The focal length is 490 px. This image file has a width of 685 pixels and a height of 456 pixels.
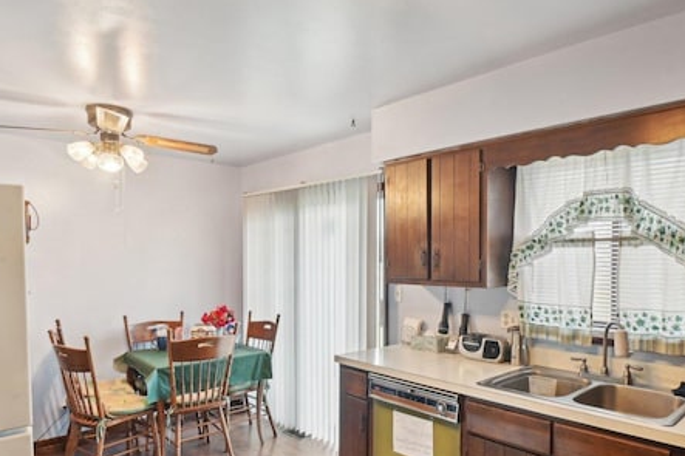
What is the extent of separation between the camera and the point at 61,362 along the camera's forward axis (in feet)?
11.1

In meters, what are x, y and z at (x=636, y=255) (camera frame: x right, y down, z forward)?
(1.40, 0.13, 2.20)

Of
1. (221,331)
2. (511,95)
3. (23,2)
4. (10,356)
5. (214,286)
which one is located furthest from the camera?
(214,286)

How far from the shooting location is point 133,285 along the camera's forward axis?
15.1 feet

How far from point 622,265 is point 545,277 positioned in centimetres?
41

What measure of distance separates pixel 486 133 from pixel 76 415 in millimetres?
3208

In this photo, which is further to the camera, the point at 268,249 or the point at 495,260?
the point at 268,249

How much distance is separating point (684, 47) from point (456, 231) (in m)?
1.34

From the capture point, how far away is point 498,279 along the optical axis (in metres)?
2.65

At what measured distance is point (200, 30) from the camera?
2196 mm

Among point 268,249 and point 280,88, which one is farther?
point 268,249

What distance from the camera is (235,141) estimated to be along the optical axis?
421 centimetres

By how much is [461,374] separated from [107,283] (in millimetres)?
3329

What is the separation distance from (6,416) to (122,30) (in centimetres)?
159

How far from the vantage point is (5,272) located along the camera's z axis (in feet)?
4.46

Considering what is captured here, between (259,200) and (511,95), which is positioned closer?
(511,95)

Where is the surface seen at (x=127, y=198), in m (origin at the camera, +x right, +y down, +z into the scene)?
(-1.88, -0.25, 4.61)

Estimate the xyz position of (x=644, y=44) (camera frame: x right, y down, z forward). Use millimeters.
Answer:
(1263, -770, 1961)

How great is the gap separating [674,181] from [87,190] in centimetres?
430

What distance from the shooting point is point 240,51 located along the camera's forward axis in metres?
2.40

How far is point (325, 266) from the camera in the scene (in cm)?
404

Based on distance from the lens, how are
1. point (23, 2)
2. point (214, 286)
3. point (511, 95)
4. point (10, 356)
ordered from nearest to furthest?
point (10, 356) < point (23, 2) < point (511, 95) < point (214, 286)

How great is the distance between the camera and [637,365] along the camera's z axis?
2.16 m
